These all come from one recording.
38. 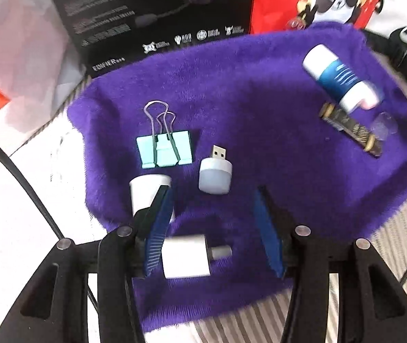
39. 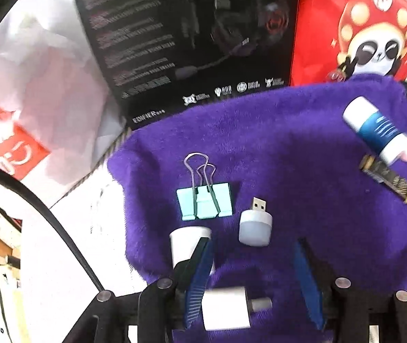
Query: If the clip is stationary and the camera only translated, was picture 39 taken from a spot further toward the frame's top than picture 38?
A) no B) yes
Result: B
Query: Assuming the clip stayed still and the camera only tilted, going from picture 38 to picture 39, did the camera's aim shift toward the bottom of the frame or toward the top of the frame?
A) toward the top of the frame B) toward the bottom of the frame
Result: A
